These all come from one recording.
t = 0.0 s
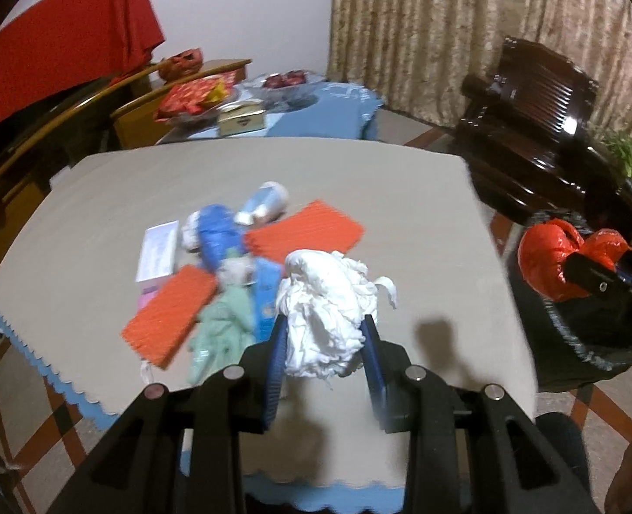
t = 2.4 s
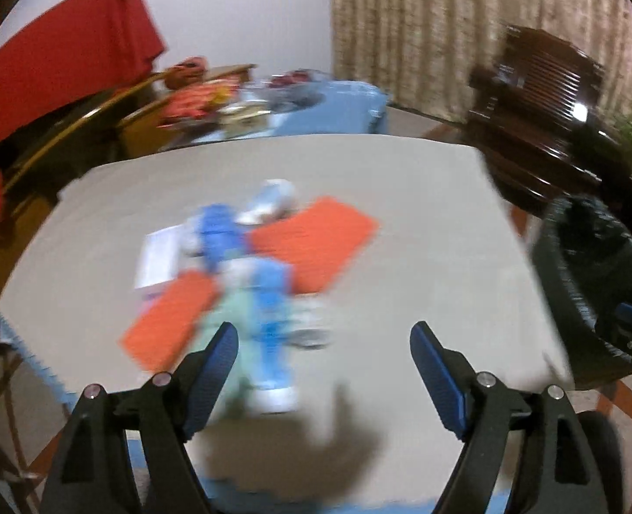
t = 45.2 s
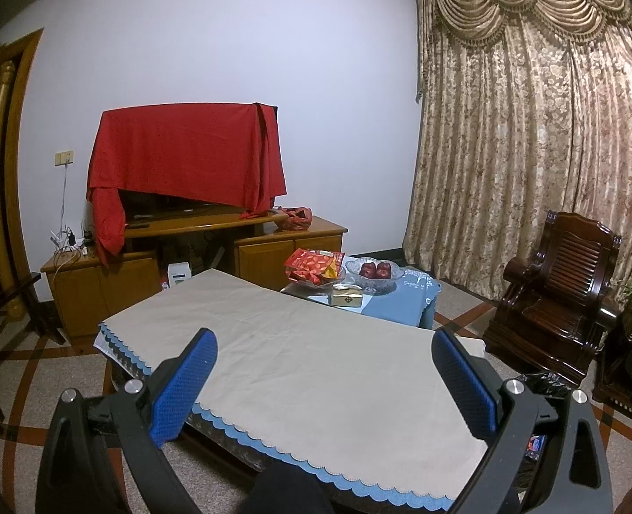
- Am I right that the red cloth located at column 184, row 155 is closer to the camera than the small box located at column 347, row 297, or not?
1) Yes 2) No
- 2
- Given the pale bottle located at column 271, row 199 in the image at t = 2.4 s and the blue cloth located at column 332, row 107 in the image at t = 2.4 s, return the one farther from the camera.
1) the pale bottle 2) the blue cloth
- 2
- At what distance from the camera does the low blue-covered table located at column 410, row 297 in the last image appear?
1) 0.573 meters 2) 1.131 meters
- 2
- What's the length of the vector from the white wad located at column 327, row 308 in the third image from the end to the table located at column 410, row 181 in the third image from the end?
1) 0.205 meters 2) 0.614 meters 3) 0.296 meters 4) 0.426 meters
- 4
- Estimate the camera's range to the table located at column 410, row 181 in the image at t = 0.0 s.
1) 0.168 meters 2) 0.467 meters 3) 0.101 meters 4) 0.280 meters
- 2
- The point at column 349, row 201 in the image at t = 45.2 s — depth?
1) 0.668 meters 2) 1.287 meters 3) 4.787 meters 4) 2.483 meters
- 4
